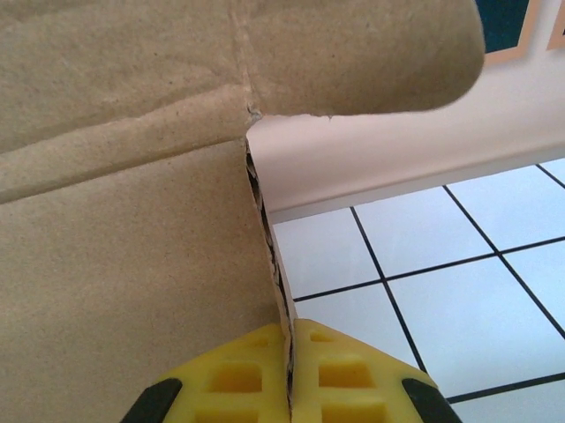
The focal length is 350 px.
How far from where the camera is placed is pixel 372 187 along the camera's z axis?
387 millimetres

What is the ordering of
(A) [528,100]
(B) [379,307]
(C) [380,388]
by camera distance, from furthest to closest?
(A) [528,100], (B) [379,307], (C) [380,388]

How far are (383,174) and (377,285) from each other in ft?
0.47

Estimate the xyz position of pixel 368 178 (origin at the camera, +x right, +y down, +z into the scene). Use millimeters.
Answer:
(96, -41, 388)

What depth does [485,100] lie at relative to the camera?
1.151 feet

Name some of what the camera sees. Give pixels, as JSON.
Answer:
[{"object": "paper box", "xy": [132, 264]}]

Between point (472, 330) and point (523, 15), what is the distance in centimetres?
27.6

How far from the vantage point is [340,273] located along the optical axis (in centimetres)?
30.9

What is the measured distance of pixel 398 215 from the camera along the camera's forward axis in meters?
0.35

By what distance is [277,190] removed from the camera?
387 mm

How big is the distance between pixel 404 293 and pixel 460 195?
136 millimetres

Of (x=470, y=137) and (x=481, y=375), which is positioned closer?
(x=481, y=375)

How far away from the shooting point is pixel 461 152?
0.39m

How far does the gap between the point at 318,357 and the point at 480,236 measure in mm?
293

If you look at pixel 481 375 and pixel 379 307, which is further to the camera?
pixel 379 307

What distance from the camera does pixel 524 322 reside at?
0.25m

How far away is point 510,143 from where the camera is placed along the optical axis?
1.261 ft

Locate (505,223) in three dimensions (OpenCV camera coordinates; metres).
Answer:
(0.203, 0.007, 0.315)
